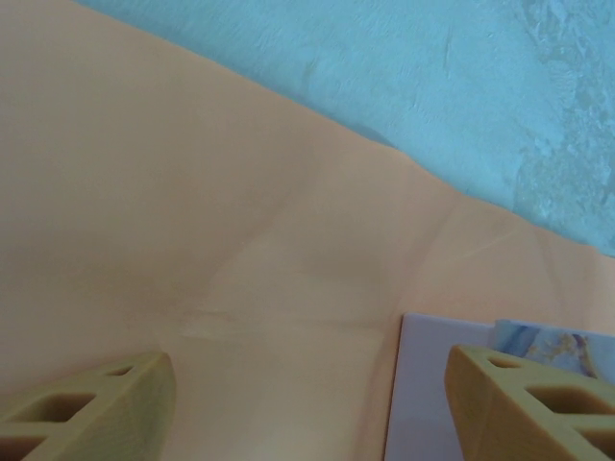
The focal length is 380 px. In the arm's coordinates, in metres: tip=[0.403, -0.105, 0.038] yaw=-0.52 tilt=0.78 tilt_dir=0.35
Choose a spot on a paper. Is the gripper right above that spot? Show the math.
Paper: at (190, 216)
Going straight down, the gripper lands at: (267, 349)
Error right in the image ≈ -0.024 m
Error up in the image ≈ 0.038 m
Image right, in the arm's axes = (cos(yaw), sin(yaw)) = (cos(-0.52), sin(-0.52)) = (0.868, -0.497)
Image up, in the arm's axes = (-sin(yaw), cos(yaw)) = (0.497, 0.868)
Move = error right · image right + error up · image up = -0.024 · (0.868, -0.497) + 0.038 · (0.497, 0.868) = (-0.002, 0.045) m
New position = tip + move = (0.403, -0.105) + (-0.002, 0.045) = (0.401, -0.060) m
Length of the move = √((-0.002)² + 0.045²) = 0.045 m
Lined up (within 0.02 m)? 0.045 ≥ 0.02, so no
